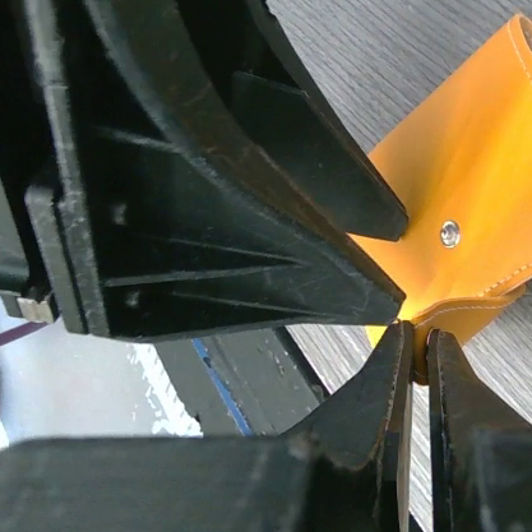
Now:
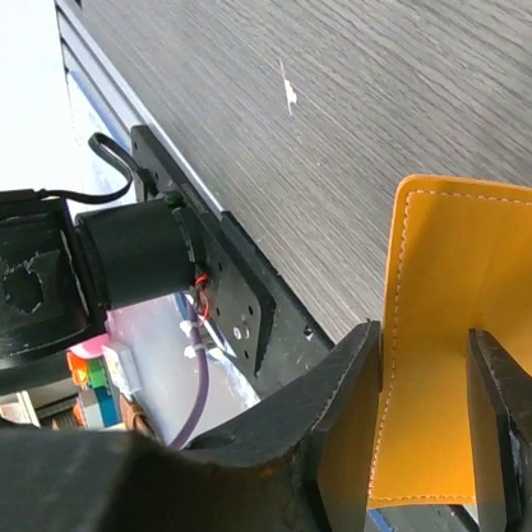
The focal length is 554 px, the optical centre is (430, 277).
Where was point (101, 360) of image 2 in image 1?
out of view
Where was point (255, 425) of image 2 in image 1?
on the gripper
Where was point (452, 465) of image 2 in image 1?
hidden
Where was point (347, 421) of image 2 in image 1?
on the gripper
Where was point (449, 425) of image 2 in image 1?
hidden
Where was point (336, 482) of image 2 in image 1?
on the gripper
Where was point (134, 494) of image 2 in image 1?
on the gripper
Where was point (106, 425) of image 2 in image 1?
out of view
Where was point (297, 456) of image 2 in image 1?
on the gripper
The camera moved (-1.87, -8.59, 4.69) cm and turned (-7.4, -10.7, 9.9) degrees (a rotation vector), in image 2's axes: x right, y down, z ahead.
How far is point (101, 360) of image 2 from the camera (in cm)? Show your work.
Same point in image 1: out of view, so can't triangulate
Depth by eye ≈ 78.5 cm
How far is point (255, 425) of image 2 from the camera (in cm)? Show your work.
Same point in image 1: it moves with the camera, so can't triangulate
Depth by eye ≈ 8.1 cm
